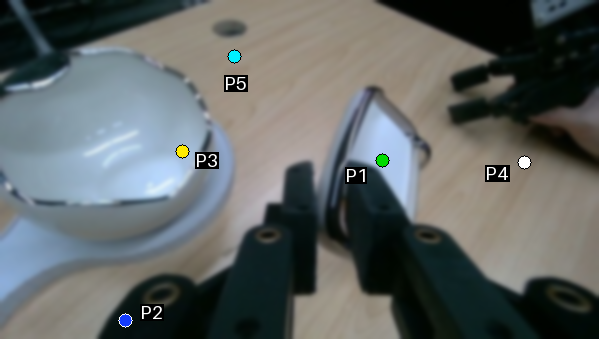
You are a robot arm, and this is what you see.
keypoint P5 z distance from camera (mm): 402
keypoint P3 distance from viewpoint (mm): 250
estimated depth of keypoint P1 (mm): 128
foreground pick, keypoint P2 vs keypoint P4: keypoint P2
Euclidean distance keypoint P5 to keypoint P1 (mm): 333
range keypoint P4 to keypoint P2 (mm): 391
